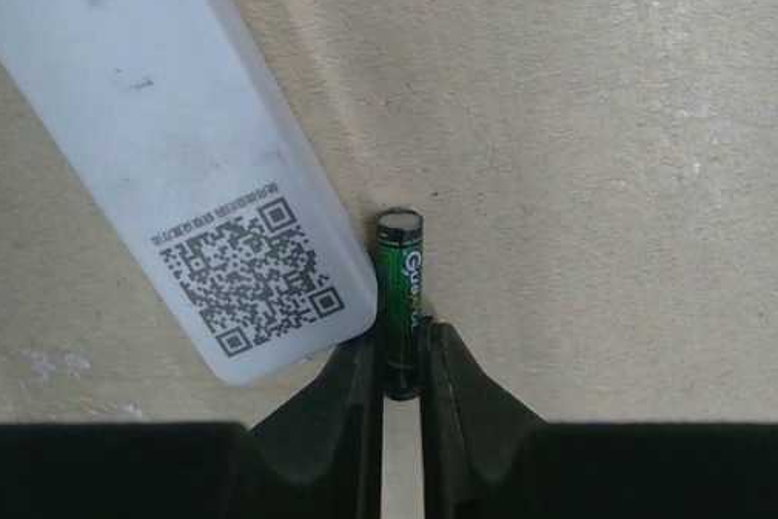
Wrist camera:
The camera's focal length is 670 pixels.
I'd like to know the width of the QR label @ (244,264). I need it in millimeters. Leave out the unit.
24
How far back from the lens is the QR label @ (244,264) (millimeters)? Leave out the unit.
122
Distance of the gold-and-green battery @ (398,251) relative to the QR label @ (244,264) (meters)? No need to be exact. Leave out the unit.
0.03
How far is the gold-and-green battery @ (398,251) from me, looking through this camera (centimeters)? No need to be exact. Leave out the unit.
13
